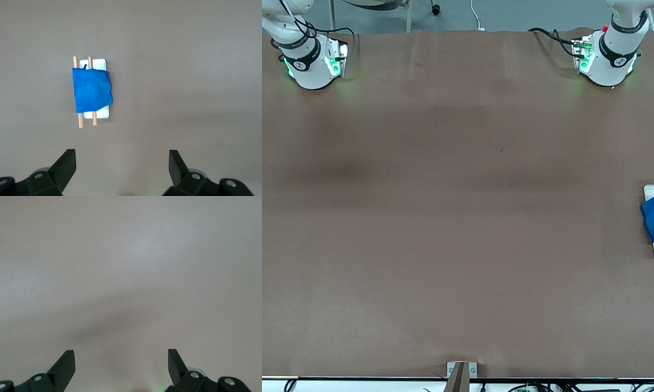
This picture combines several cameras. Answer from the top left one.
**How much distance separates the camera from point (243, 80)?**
614 mm

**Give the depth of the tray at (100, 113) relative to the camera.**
660 mm

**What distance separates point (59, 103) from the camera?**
672 mm

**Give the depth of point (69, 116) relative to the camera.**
677 mm

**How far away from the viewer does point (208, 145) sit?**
654 mm

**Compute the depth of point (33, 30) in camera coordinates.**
641 mm

